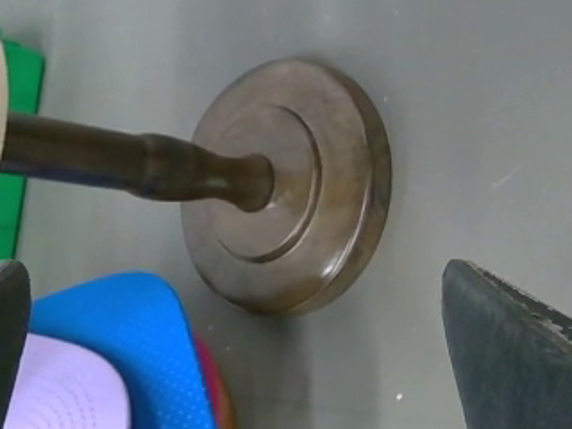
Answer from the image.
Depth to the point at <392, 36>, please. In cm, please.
38.6
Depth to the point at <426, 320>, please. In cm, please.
35.7
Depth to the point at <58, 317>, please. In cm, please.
35.6
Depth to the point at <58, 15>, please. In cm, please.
65.1
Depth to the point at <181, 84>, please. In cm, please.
51.0
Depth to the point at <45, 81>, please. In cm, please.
65.4
